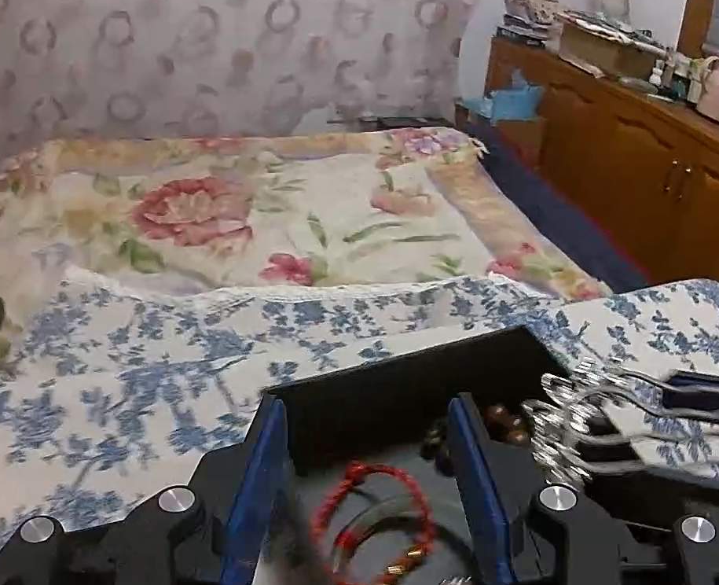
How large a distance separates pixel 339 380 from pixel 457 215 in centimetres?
86.6

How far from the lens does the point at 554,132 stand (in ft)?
5.62

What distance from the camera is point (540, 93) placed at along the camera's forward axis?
5.665 feet

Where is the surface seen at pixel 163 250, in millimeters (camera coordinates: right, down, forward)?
(-352, -75, 818)

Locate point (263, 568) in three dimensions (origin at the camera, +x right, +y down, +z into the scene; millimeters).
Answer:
(-40, 114, 174)

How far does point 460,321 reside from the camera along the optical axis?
1.993ft

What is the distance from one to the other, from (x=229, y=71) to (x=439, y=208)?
1.21m

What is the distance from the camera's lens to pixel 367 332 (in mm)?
667

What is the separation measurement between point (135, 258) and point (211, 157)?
0.44 m

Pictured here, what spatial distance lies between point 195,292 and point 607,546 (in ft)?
2.42

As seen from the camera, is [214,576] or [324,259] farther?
[324,259]

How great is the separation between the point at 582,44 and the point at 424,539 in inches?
72.47

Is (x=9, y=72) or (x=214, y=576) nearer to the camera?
(x=214, y=576)

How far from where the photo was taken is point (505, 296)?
621 mm

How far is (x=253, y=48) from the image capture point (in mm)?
1697

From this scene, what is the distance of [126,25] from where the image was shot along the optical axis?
4.790 ft

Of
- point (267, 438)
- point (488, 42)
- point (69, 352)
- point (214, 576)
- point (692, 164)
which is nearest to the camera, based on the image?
point (214, 576)

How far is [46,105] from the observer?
4.974 feet

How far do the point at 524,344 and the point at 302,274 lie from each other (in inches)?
23.87

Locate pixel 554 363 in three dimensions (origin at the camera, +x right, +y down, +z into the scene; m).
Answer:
(0.088, 0.032, 0.205)

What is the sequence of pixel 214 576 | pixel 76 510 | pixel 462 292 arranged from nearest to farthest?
pixel 214 576 → pixel 76 510 → pixel 462 292

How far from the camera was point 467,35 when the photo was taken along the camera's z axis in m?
1.92

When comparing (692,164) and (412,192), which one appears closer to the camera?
(412,192)
